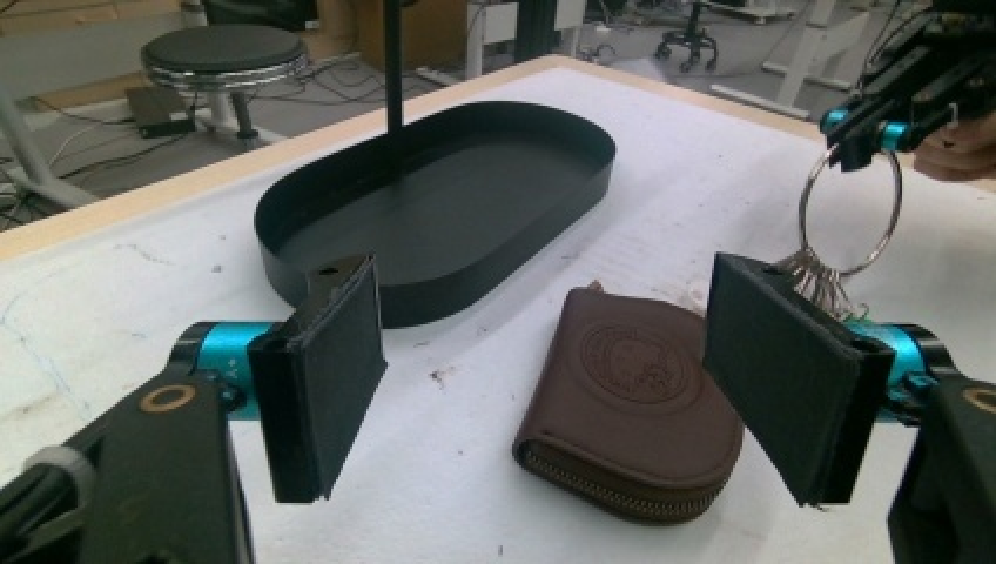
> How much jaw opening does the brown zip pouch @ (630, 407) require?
8.3 centimetres
